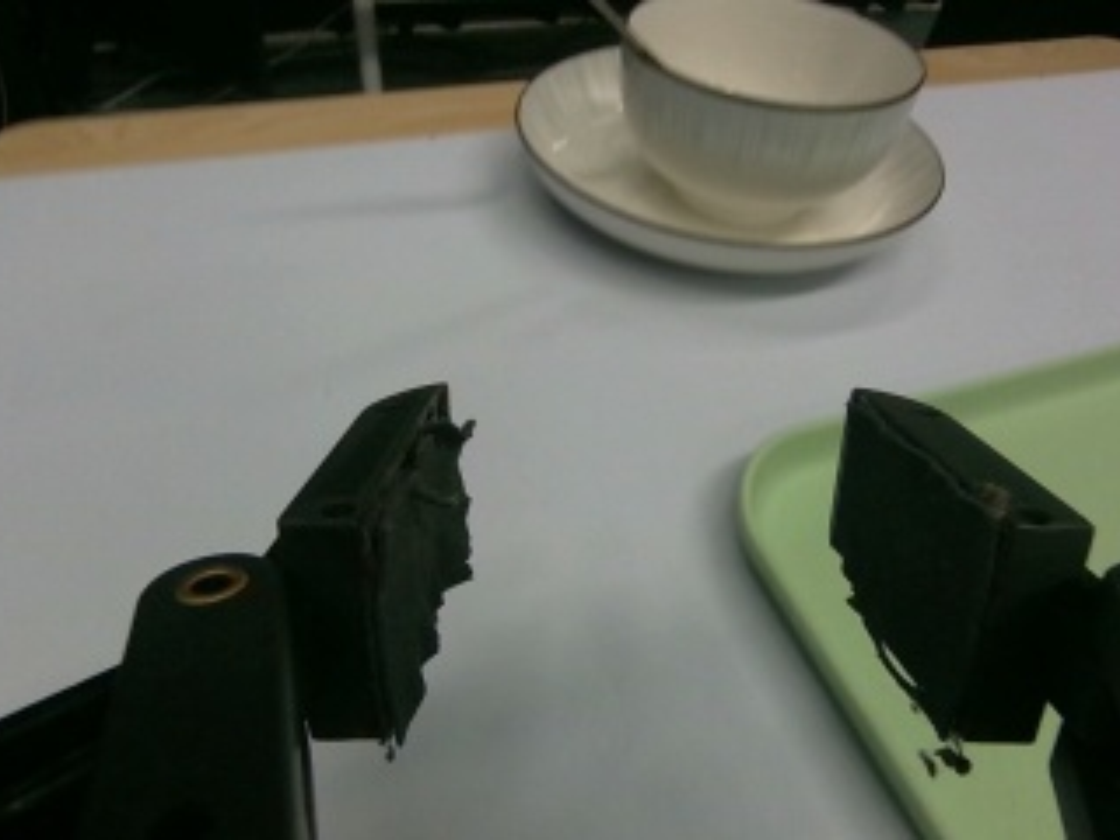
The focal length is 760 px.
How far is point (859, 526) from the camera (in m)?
0.096
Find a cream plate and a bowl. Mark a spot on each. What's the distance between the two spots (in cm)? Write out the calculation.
Cream plate: pixel (596, 173), depth ≈ 33.3 cm
Bowl: pixel (764, 124), depth ≈ 25.3 cm
Difference in the image plane ≈ 5.5 cm
Depth difference = 33.3 − 25.3 = 8.0 cm
Total distance = √(difference in the image plane² + depth difference²) = √(5.5² + 8.0²) = 9.7 cm
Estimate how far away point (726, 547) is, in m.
0.213
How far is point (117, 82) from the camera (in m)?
1.673
